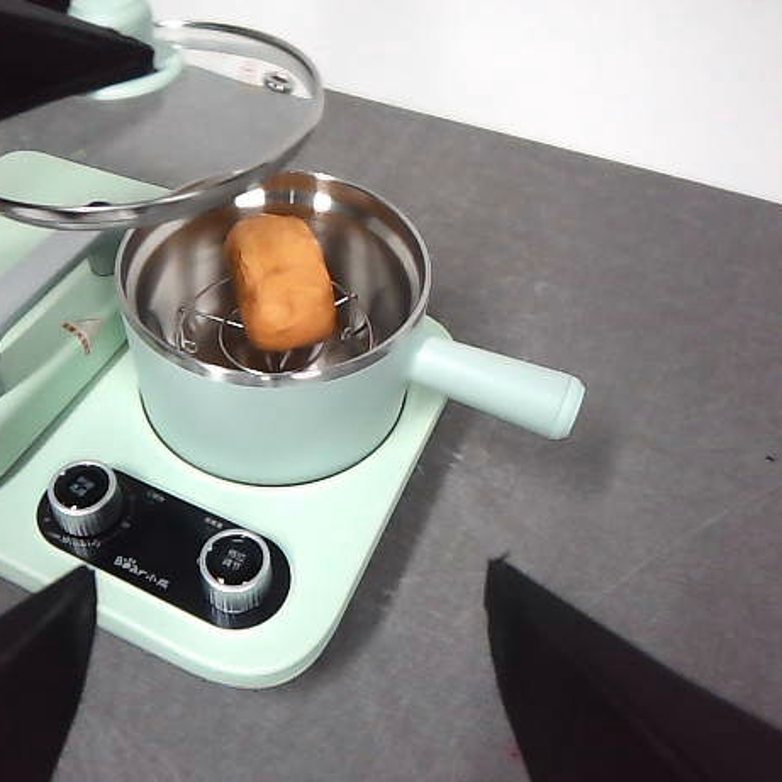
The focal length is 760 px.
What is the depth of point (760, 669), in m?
0.393
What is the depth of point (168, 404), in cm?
37.7
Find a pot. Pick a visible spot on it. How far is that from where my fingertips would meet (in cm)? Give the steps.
Where the fingertips would meet: pixel (296, 588), depth ≈ 12.3 cm
Pot: pixel (251, 416), depth ≈ 35.3 cm
Forward = object depth - fingertip depth = 35.3 - 12.3 = 23.0 cm
Right of the fingertips ≈ -1.9 cm
Down from the fingertips ≈ -2.4 cm
Straight-line distance = sqrt(forward^2 + right^2 + down^2) = sqrt(23.0^2 + (-1.9)^2 + (-2.4)^2) = 23.2 cm
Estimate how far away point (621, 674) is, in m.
0.086
